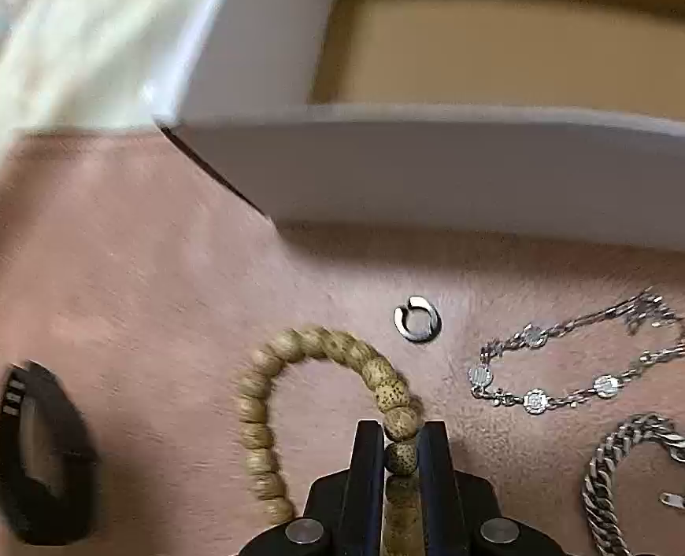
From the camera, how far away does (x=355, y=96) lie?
0.174 meters

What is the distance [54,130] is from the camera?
0.655 ft

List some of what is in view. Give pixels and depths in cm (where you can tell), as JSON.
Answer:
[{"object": "heavy chain bracelet", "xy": [672, 502]}, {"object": "open white box", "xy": [522, 156], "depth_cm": 10.0}, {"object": "thin silver bracelet", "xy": [577, 364]}, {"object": "pink mat", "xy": [168, 266], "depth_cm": 17.8}, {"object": "silver ring", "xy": [417, 321]}, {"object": "band", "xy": [42, 462]}]

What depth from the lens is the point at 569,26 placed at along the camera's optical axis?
6.27 inches

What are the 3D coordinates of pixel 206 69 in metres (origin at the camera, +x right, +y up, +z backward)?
(-0.036, 0.054, -0.116)

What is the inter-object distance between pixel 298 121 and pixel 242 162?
0.030 m

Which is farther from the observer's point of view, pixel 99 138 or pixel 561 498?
pixel 99 138

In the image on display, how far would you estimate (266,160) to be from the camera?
0.123 m

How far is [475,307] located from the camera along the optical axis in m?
0.144

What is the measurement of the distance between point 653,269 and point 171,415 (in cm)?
17.0

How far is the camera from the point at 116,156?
202 mm

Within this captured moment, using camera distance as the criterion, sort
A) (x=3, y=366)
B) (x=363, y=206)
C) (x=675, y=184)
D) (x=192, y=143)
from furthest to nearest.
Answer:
(x=3, y=366)
(x=363, y=206)
(x=192, y=143)
(x=675, y=184)

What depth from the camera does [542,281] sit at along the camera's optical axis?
5.51 inches

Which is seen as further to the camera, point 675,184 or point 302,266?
point 302,266

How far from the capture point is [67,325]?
7.30 inches

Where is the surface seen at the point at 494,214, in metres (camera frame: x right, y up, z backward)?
(0.044, 0.019, -0.135)

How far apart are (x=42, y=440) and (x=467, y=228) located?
0.193 metres

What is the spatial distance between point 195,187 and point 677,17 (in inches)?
8.40
